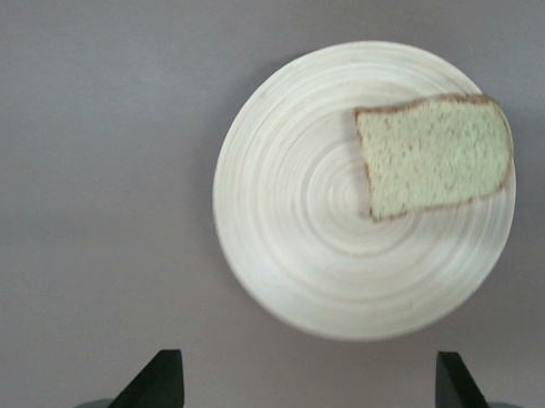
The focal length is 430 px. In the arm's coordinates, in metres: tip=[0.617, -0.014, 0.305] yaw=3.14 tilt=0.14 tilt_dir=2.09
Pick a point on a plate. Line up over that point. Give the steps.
Plate: at (301, 233)
Going straight down, the gripper lands at: (306, 214)
Gap right in the picture: about -0.006 m
Gap up in the picture: about -0.020 m
Picture right, in the arm's axes = (cos(yaw), sin(yaw)) = (cos(3.14), sin(3.14)) = (-1.000, 0.002)
Picture up, in the arm's axes = (-sin(yaw), cos(yaw)) = (-0.002, -1.000)
Move = gap right * picture right + gap up * picture up = -0.006 * (-1.000, 0.002) + (-0.020) * (-0.002, -1.000) = (0.006, 0.020) m
New position = tip + move = (0.617, -0.014) + (0.006, 0.020) = (0.623, 0.006) m
Length of the move = sqrt(0.006^2 + 0.020^2) = 0.021 m
Lined up before moving (within 0.02 m)? 0.021 >= 0.02, so no
